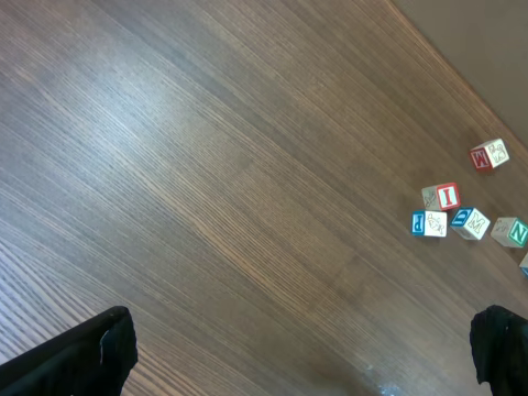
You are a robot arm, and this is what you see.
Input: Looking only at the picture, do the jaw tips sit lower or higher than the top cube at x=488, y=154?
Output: lower
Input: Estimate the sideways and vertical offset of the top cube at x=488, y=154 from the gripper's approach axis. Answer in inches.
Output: right 9.0 inches, down 3.1 inches
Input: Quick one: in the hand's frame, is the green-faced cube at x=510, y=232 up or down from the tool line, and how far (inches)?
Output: down 6.7 inches
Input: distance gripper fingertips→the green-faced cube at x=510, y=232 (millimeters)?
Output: 449 millimeters
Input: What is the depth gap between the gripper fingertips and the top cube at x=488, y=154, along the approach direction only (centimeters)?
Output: 36.8 centimeters
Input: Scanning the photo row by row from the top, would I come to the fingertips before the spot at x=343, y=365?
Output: yes
